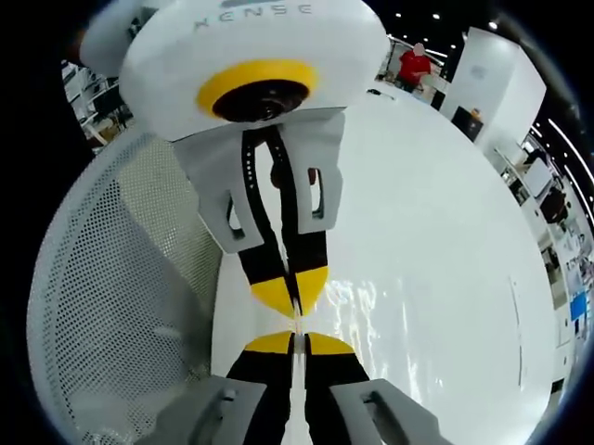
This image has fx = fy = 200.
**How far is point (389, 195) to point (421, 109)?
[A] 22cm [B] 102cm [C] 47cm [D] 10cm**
B

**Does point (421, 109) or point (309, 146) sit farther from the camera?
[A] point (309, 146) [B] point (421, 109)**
B

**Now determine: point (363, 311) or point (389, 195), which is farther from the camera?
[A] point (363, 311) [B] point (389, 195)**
B

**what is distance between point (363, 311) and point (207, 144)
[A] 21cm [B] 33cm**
A

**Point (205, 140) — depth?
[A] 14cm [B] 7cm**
B

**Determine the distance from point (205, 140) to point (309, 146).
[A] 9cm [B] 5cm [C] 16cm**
B

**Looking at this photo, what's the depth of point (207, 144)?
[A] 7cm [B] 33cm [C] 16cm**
A

